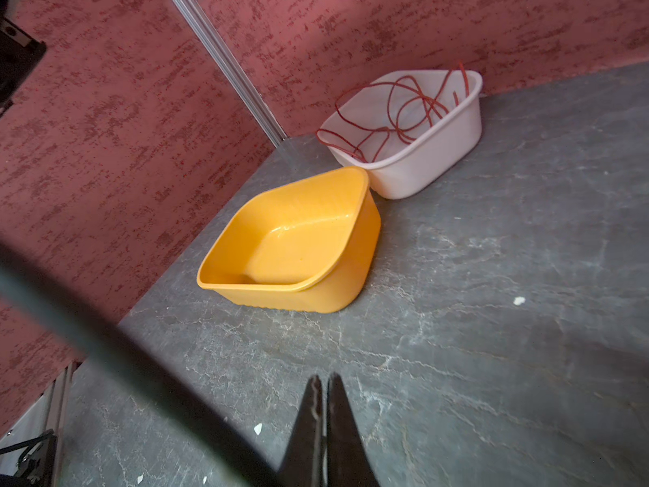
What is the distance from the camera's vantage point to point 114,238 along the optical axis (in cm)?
62.3

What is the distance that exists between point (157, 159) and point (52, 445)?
534 mm

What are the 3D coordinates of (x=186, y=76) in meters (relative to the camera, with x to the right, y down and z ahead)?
(-0.341, -0.388, 0.662)

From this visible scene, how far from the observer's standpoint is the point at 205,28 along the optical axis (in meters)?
0.649

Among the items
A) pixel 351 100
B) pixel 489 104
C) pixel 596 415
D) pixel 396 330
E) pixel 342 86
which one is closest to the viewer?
pixel 596 415

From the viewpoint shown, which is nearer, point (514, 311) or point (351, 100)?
point (514, 311)

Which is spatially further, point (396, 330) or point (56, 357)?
point (56, 357)

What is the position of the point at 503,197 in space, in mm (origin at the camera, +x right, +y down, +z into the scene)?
(172, -42, 265)

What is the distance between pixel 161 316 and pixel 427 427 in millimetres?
489

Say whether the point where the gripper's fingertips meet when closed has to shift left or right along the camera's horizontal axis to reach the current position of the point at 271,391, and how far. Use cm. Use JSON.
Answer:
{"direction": "left", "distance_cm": 4.9}

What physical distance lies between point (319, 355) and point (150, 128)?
2.132ft

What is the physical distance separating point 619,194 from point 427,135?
6.03 inches

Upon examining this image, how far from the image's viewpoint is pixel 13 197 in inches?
20.14

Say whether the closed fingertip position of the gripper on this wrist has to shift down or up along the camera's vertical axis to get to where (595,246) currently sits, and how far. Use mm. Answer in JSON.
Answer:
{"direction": "up", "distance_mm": 46}

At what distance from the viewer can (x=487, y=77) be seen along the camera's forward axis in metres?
0.390

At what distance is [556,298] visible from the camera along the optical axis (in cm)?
19.2

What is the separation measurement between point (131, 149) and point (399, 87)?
1.942 feet

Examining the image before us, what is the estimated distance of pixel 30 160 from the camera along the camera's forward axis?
517 mm

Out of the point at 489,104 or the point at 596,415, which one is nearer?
the point at 596,415

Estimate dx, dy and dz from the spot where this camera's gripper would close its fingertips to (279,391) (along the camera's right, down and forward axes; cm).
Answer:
(-4.1, 8.5, 17.2)

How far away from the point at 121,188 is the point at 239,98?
37.1 centimetres

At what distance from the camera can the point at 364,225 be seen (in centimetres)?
27.6

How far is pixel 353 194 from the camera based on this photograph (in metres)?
0.343

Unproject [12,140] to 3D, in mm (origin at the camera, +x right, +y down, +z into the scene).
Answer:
(-585, -182, 498)

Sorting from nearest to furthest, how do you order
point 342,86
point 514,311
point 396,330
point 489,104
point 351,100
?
point 514,311 → point 396,330 → point 489,104 → point 351,100 → point 342,86

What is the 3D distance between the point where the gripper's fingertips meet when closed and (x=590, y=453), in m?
0.155

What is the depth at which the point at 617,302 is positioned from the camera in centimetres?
17.3
